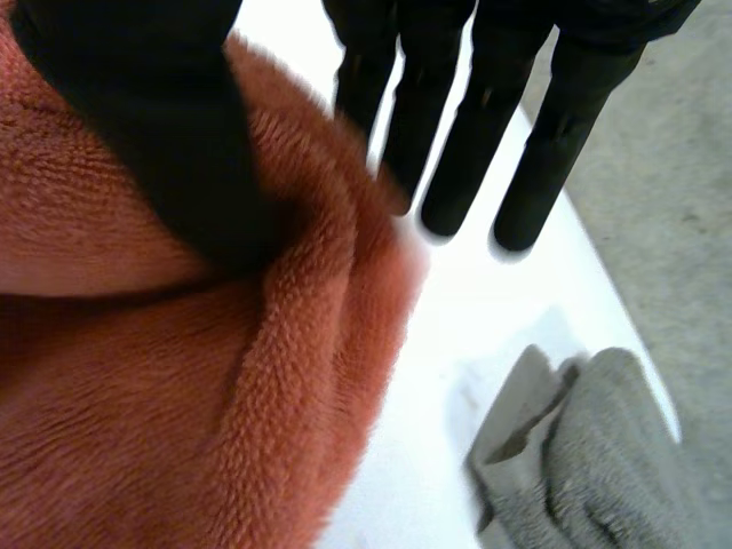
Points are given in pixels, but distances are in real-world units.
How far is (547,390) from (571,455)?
0.093 metres

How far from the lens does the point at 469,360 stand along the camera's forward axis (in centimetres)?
29.5

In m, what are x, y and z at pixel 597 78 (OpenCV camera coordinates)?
(0.058, -0.047, 0.110)

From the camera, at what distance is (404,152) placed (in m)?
0.147

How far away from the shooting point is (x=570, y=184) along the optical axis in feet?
1.885

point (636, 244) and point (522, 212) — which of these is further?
point (636, 244)

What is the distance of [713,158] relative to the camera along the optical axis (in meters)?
0.479

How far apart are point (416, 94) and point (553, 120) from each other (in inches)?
1.63

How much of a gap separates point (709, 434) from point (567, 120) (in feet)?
2.042

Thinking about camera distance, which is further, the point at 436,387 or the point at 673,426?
the point at 673,426

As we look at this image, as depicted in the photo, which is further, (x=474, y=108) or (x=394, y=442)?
(x=394, y=442)

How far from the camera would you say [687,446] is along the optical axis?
57.3 cm

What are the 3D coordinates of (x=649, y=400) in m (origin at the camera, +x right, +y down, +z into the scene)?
(0.215, 0.097, 0.334)

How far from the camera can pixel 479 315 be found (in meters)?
0.324

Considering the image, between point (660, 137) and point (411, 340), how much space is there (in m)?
0.433

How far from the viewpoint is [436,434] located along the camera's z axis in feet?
0.822

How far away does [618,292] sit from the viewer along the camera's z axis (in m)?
0.574
